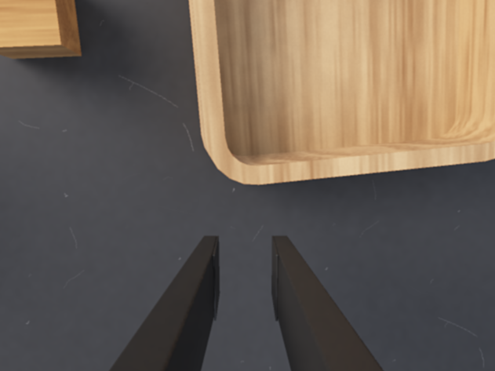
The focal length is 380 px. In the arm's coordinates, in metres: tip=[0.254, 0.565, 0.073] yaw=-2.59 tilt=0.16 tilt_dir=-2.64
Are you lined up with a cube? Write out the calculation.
Cube: pixel (23, 10)
Where the gripper would land: (229, 226)
Offset right in the picture ≈ -0.078 m
Offset up in the picture ≈ 0.094 m
Picture right, in the arm's axes = (cos(yaw), sin(yaw)) = (cos(-2.59), sin(-2.59)) = (-0.852, -0.524)
Picture up, in the arm's axes = (-sin(yaw), cos(yaw)) = (0.524, -0.852)
Move = offset right × picture right + offset up × picture up = -0.078 × (-0.852, -0.524) + 0.094 × (0.524, -0.852) = (0.116, -0.039) m
New position = tip + move = (0.254, 0.565) + (0.116, -0.039) = (0.370, 0.526) m
Distance to move = √(0.116² + (-0.039)²) = 0.122 m
Lined up (within 0.02 m)? 0.122 ≥ 0.02, so no
